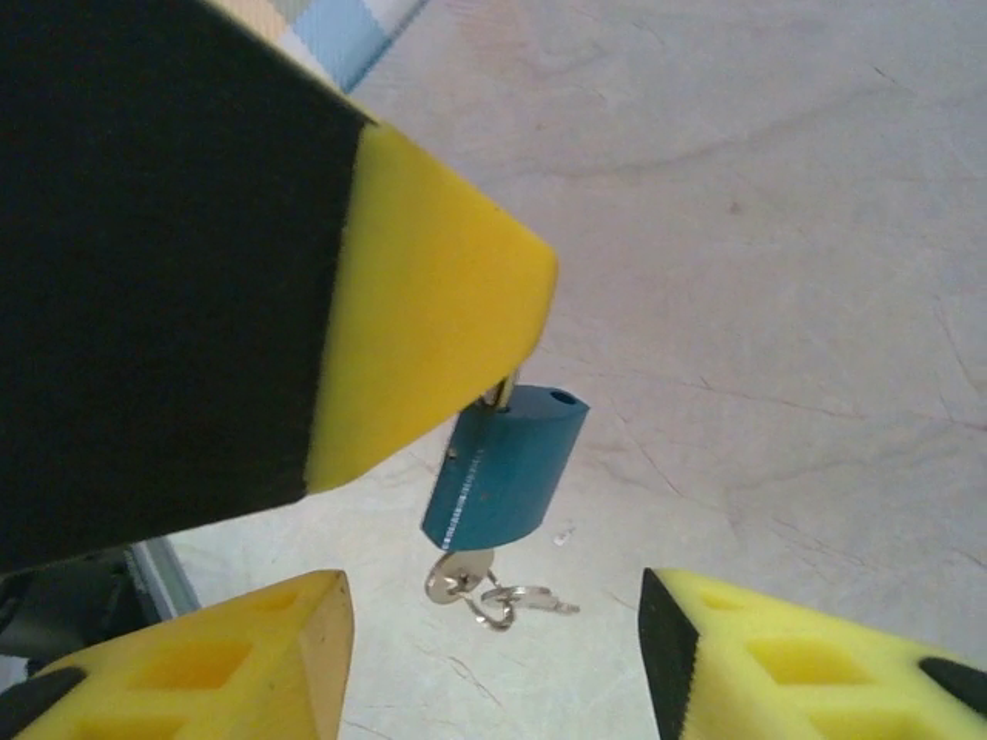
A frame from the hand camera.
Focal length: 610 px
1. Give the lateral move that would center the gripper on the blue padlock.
Right by 0.2 cm
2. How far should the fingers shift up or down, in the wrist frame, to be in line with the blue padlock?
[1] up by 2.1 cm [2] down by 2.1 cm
[1] up by 2.1 cm
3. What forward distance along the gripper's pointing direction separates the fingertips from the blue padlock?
0.9 cm
